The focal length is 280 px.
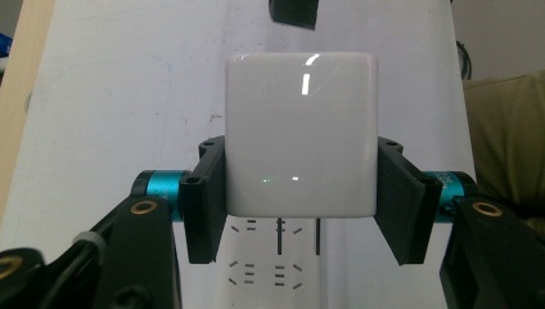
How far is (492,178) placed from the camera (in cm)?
34.2

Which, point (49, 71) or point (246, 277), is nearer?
point (246, 277)

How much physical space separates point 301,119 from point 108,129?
1.040ft

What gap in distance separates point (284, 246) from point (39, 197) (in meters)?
0.298

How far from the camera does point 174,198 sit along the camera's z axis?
0.263 feet

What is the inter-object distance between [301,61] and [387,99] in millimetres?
213

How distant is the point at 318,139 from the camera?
0.086 m

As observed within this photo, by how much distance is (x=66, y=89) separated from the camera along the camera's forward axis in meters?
0.356

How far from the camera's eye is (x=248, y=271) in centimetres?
22.7

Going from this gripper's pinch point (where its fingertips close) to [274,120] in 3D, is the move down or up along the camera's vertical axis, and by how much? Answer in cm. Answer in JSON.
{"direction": "up", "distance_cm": 1.8}

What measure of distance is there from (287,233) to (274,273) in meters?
0.033

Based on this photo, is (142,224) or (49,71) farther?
(49,71)

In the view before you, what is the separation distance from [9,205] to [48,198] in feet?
0.171

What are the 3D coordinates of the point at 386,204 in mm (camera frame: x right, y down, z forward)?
(35, 15, 86)

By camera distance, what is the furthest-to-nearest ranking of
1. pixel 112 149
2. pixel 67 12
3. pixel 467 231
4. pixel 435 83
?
pixel 67 12, pixel 112 149, pixel 435 83, pixel 467 231

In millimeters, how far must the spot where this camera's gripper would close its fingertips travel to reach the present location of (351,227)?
158

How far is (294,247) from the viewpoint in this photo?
8.88 inches

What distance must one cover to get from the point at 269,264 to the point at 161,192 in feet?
0.545

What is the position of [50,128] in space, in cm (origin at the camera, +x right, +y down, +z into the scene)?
(-27.6, -3.3, 34.4)

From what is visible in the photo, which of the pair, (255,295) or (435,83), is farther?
(435,83)

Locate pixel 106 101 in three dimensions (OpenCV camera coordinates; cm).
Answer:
(-20.4, -6.6, 34.0)

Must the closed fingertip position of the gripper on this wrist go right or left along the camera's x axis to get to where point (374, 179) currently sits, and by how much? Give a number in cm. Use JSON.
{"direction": "right", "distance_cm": 2.2}

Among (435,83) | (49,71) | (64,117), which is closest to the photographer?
(435,83)

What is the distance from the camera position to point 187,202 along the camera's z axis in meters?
0.074

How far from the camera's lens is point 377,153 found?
0.089m

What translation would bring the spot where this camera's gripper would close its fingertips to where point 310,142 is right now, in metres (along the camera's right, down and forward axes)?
(0.002, -0.011, -0.027)

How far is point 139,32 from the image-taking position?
0.358 m
